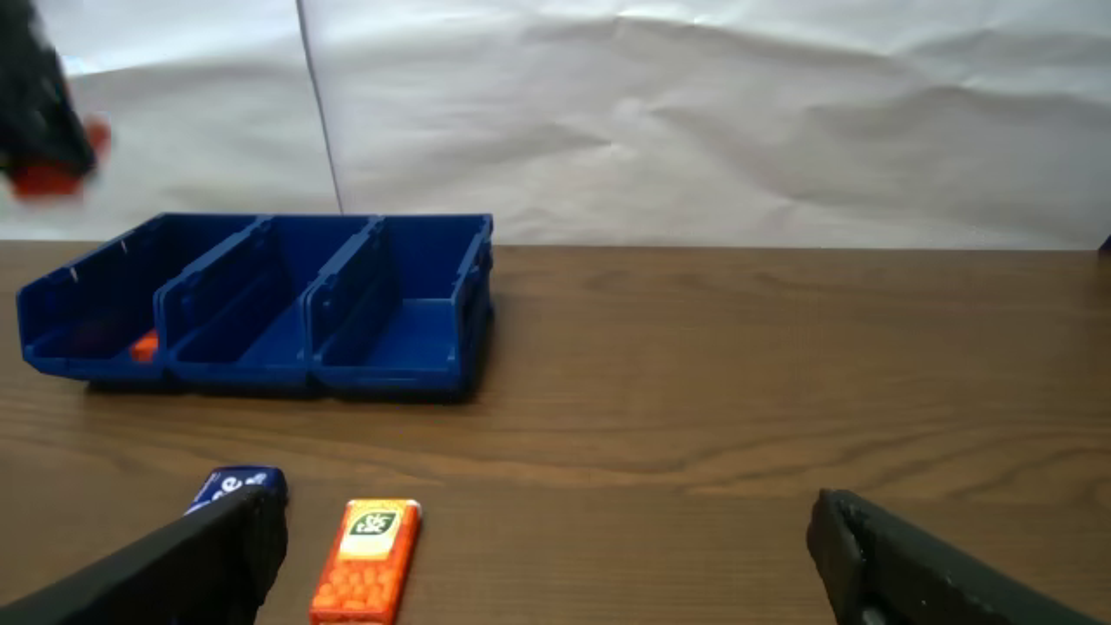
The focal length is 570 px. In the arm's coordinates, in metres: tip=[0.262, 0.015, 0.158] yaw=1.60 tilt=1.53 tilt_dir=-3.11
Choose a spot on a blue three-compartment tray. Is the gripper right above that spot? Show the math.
Blue three-compartment tray: at (198, 287)
Spot straight below the gripper: below the image
Gap right in the image ≈ -0.252 m
Gap up in the image ≈ 0.272 m
Image right, in the arm's axes = (cos(yaw), sin(yaw)) = (cos(1.60), sin(1.60)) = (-0.029, 1.000)
Image up, in the arm's axes = (-sin(yaw), cos(yaw)) = (-1.000, -0.029)
Move = gap right · image right + gap up · image up = -0.252 · (-0.029, 1.000) + 0.272 · (-1.000, -0.029) = (-0.265, -0.260) m
New position = tip + move = (0.262, 0.015) + (-0.265, -0.260) = (-0.003, -0.245) m
Distance to move = √((-0.265)² + (-0.260)²) = 0.371 m
Lined up (within 0.02 m)? 0.371 ≥ 0.02, so no
